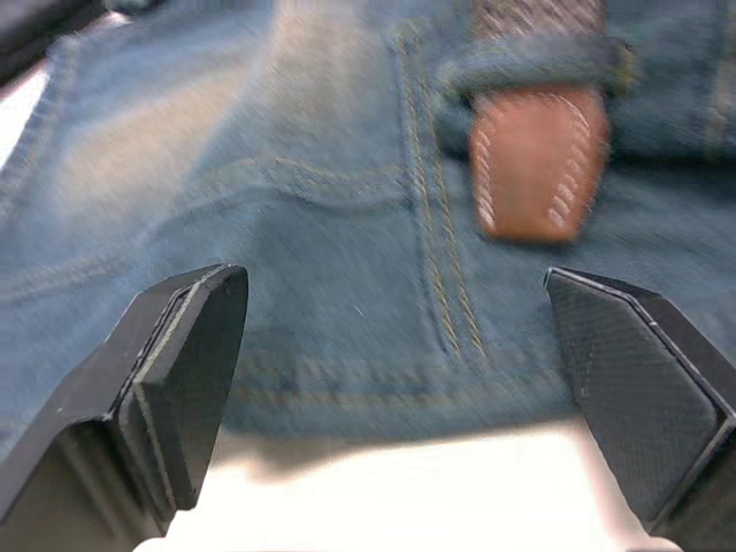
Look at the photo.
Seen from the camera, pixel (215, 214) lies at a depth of 5 inches.
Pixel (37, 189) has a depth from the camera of 7 inches.
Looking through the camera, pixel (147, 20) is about 9 inches away.
